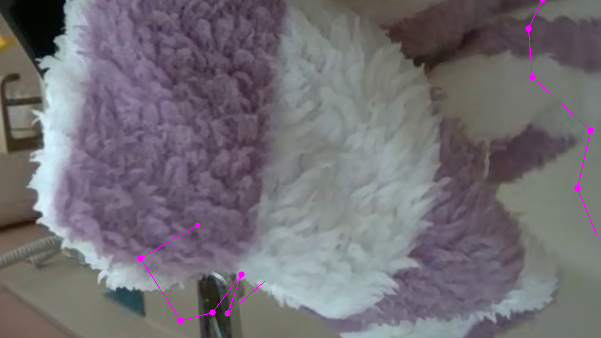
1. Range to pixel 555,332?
Approx. 41.8 centimeters.
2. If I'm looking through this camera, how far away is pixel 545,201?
Approx. 47.5 centimeters.
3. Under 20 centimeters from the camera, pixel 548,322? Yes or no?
No.
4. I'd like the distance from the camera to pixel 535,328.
Approx. 42.6 centimeters.
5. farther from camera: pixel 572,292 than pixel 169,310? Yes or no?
No.
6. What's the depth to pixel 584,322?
Approx. 41.9 centimeters.
